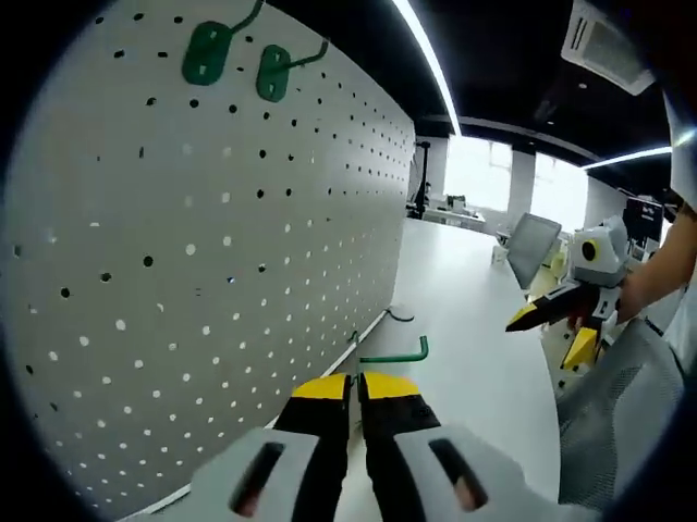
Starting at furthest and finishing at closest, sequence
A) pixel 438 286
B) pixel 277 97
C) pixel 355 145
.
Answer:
pixel 438 286
pixel 355 145
pixel 277 97

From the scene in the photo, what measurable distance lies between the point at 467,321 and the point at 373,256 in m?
0.279

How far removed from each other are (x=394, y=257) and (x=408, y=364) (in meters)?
0.193

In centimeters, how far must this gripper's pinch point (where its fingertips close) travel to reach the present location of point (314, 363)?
14.7

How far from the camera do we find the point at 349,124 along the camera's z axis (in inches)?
7.60

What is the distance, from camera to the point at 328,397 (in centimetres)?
8.0

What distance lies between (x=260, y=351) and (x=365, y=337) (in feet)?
0.778

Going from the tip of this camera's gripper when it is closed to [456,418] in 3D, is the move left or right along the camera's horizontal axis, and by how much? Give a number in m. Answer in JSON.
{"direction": "right", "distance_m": 0.134}

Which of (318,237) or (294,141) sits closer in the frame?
(294,141)

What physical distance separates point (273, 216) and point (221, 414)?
0.163m

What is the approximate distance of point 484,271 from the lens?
0.757 m

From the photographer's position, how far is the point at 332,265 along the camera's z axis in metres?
0.236

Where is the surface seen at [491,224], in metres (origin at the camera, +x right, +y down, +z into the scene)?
(3.268, -0.959, 4.592)

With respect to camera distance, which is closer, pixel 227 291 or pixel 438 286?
pixel 227 291

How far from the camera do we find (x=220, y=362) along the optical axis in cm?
13.2

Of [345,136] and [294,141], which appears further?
[345,136]

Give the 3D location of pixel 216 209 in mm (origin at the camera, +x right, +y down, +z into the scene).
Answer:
(-75, -31, 109)

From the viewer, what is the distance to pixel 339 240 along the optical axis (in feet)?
0.767

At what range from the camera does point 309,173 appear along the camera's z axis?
0.169 metres

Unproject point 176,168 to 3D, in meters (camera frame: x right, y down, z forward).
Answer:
(-0.085, -0.048, 0.081)

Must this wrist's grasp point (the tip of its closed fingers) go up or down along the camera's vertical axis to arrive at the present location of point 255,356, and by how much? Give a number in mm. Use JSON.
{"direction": "down", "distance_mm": 22}

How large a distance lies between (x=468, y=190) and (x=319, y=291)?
548.5 centimetres

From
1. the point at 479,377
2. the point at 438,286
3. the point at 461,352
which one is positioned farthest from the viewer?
the point at 438,286

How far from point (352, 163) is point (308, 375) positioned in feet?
0.787

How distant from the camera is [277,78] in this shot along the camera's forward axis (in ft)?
0.355

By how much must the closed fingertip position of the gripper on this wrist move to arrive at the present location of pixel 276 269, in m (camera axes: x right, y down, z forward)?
(-0.053, -0.048, 0.040)

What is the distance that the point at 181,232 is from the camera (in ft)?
0.307
